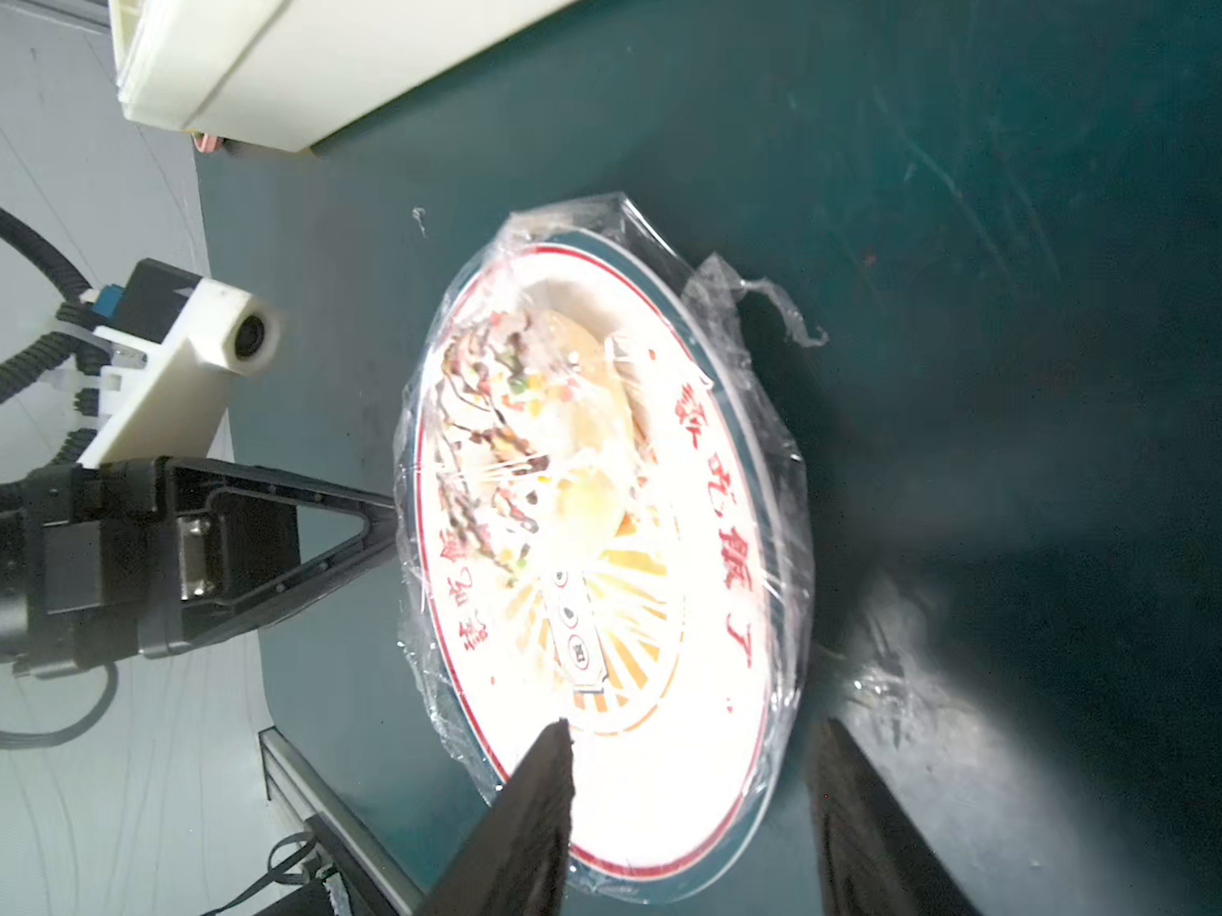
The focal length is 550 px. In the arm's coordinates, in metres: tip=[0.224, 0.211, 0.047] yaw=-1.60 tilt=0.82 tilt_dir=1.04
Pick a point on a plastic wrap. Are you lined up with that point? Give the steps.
Plastic wrap: at (782, 465)
Where the gripper would land, going straight down: (772, 710)
Offset right in the picture: about -0.005 m
Offset up in the picture: about 0.046 m
Picture right, in the arm's axes = (cos(yaw), sin(yaw)) = (cos(-1.60), sin(-1.60)) = (-0.029, -1.000)
Picture up, in the arm's axes = (-sin(yaw), cos(yaw)) = (1.000, -0.029)
Move = offset right * picture right + offset up * picture up = -0.005 * (-0.029, -1.000) + 0.046 * (1.000, -0.029) = (0.046, 0.004) m
Goal = tip + move = (0.224, 0.211) + (0.046, 0.004) = (0.270, 0.215) m
Length of the move = sqrt(0.046^2 + 0.004^2) = 0.046 m
Lined up (within 0.02 m)? 0.046 >= 0.02, so no
